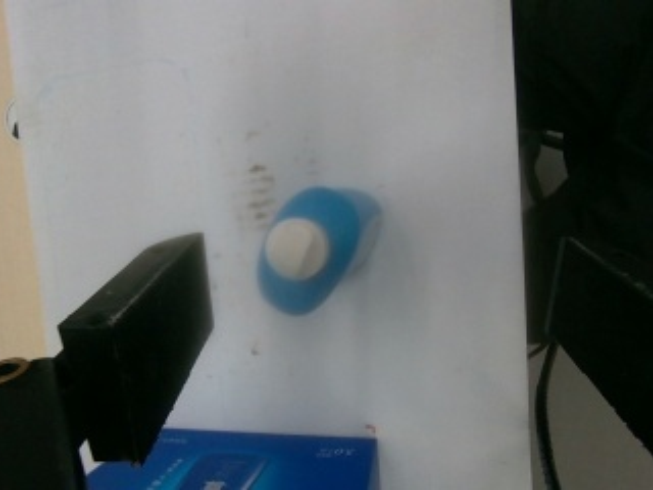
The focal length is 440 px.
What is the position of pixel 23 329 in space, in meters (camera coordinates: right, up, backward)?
(-0.355, -0.099, -0.522)

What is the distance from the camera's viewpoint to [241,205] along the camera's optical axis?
437 millimetres

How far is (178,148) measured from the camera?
0.445 metres

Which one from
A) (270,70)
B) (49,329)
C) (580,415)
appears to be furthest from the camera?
(580,415)

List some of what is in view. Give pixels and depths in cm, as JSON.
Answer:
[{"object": "white cap", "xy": [296, 248], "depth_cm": 22.5}]

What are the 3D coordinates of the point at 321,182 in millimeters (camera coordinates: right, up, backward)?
(-5, 59, -419)

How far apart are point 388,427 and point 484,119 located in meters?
0.300

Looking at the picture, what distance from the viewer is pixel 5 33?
49.6 centimetres

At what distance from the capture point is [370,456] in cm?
39.7

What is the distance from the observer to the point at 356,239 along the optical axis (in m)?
0.264

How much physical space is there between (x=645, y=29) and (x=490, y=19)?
19.1 cm

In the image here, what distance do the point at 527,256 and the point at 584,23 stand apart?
253 mm

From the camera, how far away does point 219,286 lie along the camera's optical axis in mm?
449

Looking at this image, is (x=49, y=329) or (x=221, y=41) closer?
(x=221, y=41)

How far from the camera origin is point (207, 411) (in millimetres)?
463

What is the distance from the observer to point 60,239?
48.2 cm

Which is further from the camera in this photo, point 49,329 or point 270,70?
point 49,329

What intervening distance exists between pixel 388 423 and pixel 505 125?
0.296 metres
